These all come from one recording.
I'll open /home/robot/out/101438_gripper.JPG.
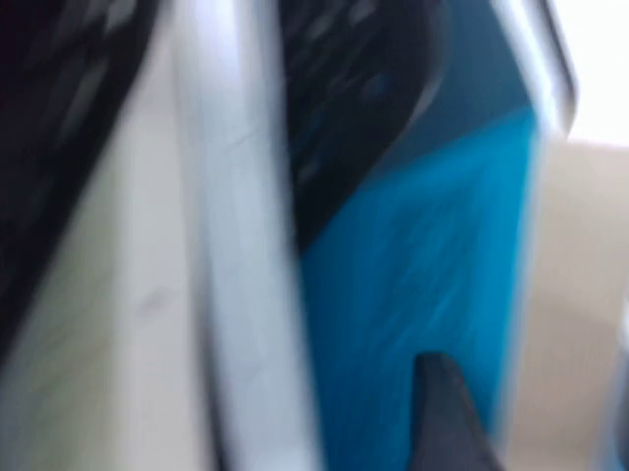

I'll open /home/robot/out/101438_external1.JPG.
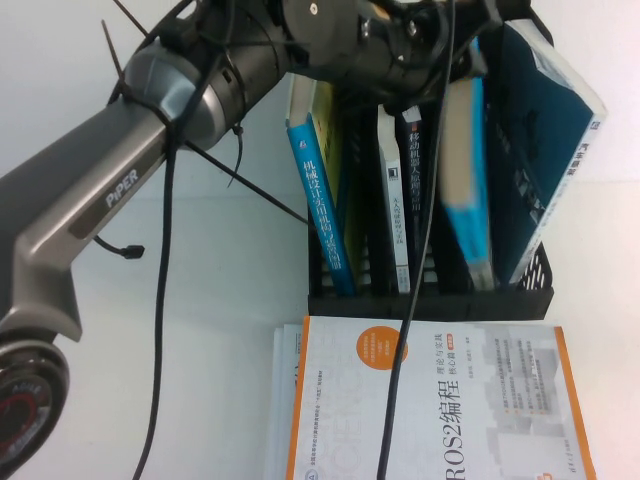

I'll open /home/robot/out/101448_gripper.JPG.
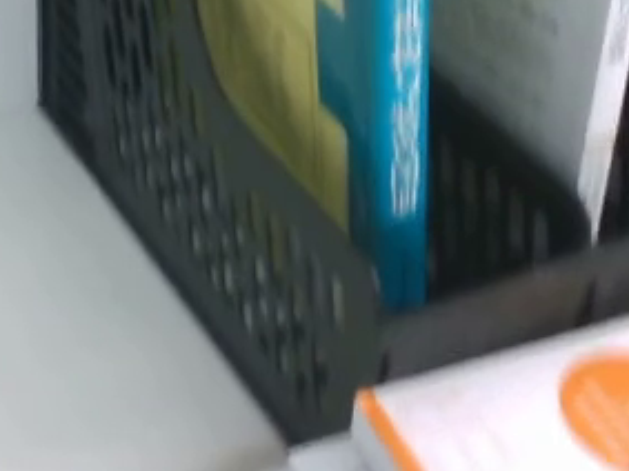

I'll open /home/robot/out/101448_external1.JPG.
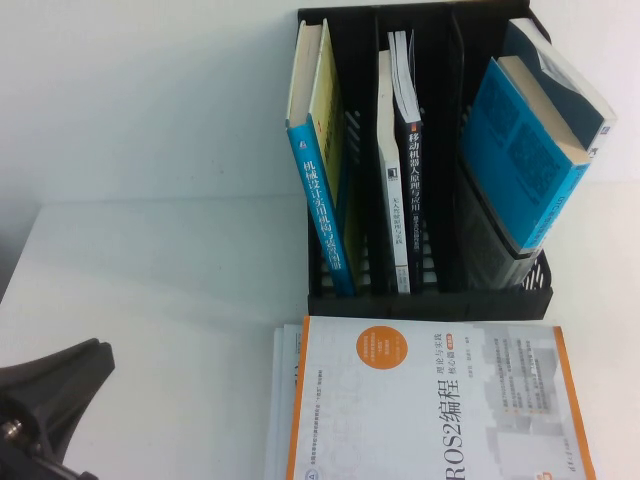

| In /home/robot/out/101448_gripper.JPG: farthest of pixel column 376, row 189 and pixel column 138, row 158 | pixel column 138, row 158 |
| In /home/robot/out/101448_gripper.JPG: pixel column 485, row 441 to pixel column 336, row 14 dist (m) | 0.132 |
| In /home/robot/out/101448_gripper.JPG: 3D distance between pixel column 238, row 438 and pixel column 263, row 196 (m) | 0.102 |
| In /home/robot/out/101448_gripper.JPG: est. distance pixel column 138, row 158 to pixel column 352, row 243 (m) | 0.153 |
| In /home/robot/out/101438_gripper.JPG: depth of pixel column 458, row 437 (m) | 0.081 |
